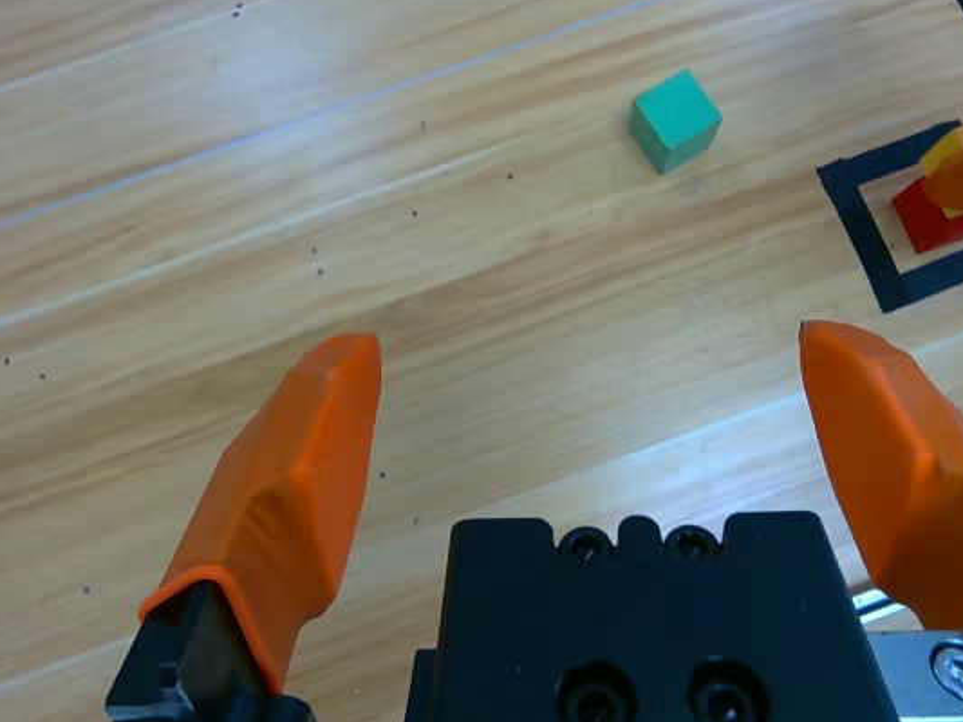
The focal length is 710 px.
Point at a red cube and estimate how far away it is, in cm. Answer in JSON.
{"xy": [938, 221], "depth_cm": 41.3}
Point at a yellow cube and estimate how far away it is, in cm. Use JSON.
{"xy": [942, 150], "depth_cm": 37.3}
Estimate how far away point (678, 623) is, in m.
0.07
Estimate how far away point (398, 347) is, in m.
0.45
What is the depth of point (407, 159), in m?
0.47
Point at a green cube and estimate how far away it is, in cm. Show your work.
Location: (674, 121)
Edges: (637, 145), (710, 97)
Span in pixels = sqrt((710 - 637)^2 + (145 - 97)^2) = 87 px
Actual span ≈ 5.3 cm
Depth = focal length * actual span / span in pixels = 710 * 5.3 / 87 = 43.3 cm
